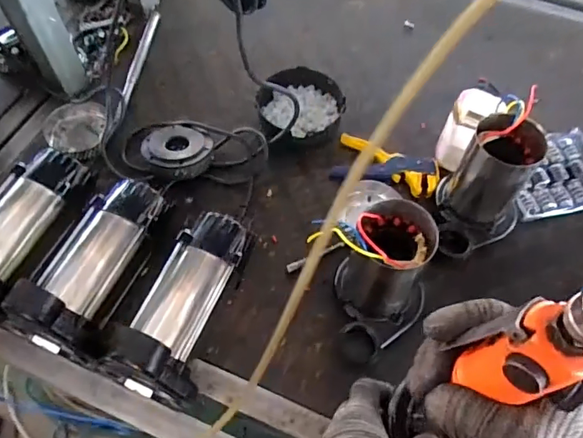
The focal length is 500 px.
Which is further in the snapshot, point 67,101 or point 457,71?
point 457,71

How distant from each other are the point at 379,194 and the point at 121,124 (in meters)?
0.44

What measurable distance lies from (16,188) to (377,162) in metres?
0.54

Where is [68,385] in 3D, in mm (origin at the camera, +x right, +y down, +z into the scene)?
(-280, 209, 625)

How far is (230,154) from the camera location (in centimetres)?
80.6

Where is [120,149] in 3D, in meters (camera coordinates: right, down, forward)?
(-0.280, -0.113, 0.813)

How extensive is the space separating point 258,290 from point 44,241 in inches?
11.62

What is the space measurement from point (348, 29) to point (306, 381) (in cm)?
69.6

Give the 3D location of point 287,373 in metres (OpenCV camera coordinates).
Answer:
(-0.005, 0.202, 0.649)

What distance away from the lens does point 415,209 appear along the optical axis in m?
0.58

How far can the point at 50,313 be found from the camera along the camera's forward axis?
0.53m

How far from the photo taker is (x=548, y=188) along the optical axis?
2.562ft

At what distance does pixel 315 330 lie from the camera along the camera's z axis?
0.67 meters

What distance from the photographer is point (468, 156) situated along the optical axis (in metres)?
0.67

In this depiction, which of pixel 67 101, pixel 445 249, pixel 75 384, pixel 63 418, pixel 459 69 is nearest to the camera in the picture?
pixel 75 384

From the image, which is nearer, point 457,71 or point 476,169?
point 476,169

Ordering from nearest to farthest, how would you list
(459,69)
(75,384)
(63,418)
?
(75,384) < (459,69) < (63,418)

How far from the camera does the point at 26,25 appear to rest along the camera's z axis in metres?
0.74

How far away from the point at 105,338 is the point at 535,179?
0.68 m

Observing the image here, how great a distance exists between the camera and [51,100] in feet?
2.80

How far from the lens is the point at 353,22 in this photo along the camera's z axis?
1.00 meters

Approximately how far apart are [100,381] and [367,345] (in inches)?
13.45

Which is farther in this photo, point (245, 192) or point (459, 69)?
point (459, 69)
